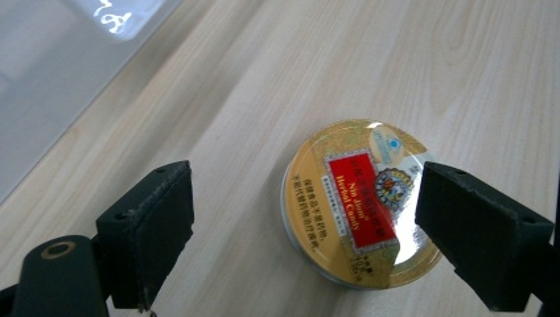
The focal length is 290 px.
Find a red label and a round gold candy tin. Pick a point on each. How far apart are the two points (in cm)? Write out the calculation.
Red label: at (367, 214), depth ≈ 11.5 cm
Round gold candy tin: at (353, 177), depth ≈ 12.0 cm
Gap in the image plane ≈ 1.5 cm
Depth gap = 12.0 − 11.5 = 0.5 cm
Total distance = √(gap in the image plane² + depth gap²) = √(1.5² + 0.5²) = 1.6 cm
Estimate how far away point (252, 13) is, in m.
0.181
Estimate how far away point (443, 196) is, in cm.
8.4
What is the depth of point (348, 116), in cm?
15.8
